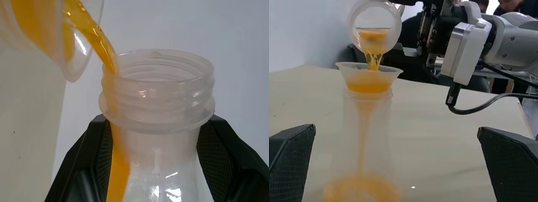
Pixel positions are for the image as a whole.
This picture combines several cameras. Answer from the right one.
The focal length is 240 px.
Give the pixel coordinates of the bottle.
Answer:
(363,149)

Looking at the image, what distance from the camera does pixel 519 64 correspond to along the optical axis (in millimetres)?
312

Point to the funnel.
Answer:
(369,77)

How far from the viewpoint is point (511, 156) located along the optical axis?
8.0 cm

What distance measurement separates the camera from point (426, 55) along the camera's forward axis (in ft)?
0.916

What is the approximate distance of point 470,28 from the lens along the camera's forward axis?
0.235 metres

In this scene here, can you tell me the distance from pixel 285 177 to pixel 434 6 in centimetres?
23.4

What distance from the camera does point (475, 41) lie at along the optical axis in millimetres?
229

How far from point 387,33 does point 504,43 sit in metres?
0.137

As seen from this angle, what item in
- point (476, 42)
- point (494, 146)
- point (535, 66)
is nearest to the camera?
point (494, 146)

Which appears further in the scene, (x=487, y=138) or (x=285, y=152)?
(x=487, y=138)

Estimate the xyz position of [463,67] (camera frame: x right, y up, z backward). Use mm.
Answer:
(56, 31, -236)

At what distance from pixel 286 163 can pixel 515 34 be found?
28.8 cm

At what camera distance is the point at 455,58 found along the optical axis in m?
0.238

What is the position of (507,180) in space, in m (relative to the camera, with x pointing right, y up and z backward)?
(0.034, -0.027, -0.082)

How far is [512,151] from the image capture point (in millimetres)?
80

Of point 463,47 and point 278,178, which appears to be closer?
point 278,178

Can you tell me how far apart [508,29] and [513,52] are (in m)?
0.028

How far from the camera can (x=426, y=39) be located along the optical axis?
275 mm
